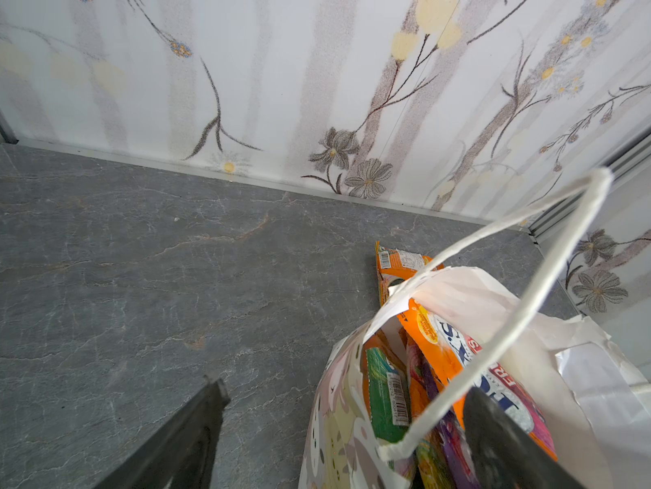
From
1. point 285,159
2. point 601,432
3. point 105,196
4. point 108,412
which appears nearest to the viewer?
point 601,432

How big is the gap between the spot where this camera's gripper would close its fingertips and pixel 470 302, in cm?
15.4

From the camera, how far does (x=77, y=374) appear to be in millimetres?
299

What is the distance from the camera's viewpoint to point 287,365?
36.3 cm

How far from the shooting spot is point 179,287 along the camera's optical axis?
0.376 m

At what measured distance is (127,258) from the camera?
37.7 centimetres

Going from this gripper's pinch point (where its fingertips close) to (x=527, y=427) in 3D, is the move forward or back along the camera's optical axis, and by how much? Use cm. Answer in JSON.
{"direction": "forward", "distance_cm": 8.3}

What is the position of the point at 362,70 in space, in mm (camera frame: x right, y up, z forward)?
(60, 258, 427)

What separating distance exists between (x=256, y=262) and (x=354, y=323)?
0.177m

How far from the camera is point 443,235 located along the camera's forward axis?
2.043 ft

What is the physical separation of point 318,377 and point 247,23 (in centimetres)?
45.1

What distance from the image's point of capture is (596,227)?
0.671 m

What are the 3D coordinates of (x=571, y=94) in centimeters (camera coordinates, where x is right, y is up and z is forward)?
(48.3, 27.5, 49.9)

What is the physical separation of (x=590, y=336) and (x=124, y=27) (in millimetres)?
581

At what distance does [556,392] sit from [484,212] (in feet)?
2.010

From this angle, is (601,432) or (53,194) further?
(53,194)

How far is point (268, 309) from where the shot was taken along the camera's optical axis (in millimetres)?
397

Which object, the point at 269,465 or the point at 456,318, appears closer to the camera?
the point at 456,318

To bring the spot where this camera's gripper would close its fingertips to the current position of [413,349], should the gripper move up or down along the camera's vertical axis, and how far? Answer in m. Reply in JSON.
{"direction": "down", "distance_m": 0.032}

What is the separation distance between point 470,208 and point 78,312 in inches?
31.09

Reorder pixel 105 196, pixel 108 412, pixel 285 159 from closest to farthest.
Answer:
pixel 108 412
pixel 105 196
pixel 285 159

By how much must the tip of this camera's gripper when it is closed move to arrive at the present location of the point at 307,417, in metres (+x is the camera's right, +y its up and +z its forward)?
(-0.027, -0.147, 0.242)

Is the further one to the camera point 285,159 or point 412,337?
point 285,159

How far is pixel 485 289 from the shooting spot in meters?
0.181

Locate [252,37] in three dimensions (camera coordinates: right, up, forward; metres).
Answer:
(-0.100, 0.266, 0.380)

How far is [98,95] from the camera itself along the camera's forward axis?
0.413 m

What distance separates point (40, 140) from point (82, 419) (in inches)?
15.77
